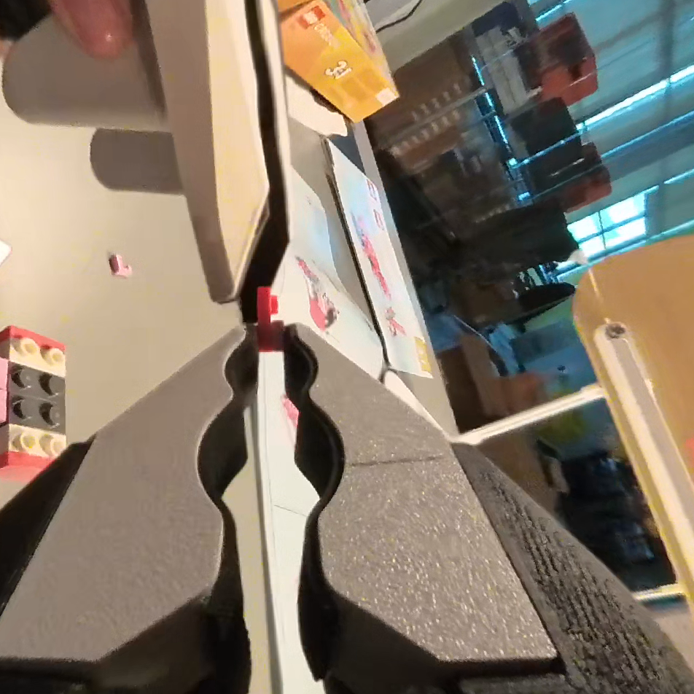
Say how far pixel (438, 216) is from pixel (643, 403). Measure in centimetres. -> 458.1 centimetres
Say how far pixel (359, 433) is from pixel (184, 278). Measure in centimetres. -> 20.3 centimetres
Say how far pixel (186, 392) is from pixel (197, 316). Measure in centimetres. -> 17.8 centimetres
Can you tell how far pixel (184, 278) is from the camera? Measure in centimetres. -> 27.8 centimetres
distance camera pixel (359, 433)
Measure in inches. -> 3.9 inches
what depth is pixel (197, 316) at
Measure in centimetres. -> 27.6 centimetres
